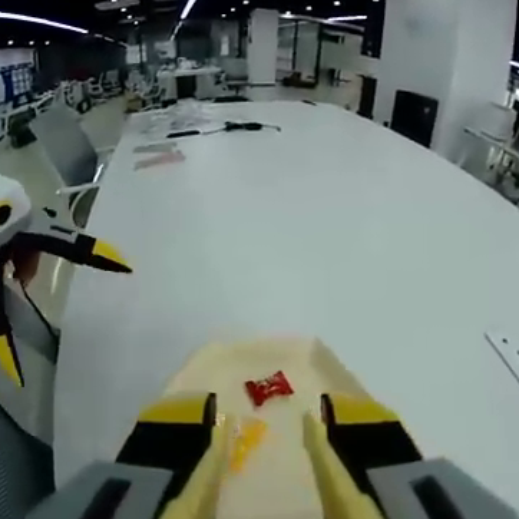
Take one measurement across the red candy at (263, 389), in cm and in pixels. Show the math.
Physical size ≈ 4.4 cm
Opposite edges: (248, 395), (289, 380)
Size in pixels = √((289 − 248)² + (395 − 380)²) = 44 px
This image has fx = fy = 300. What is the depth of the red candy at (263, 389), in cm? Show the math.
Depth = focal length × physical size / size in pixels = 300 × 4.4 / 44 = 30.0 cm
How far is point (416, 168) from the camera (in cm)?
86.2
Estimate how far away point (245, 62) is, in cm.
523.0
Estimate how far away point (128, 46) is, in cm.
475.1
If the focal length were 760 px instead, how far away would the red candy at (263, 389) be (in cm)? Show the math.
Depth = focal length × physical size / size in pixels = 760 × 4.4 / 44 = 76.0 cm
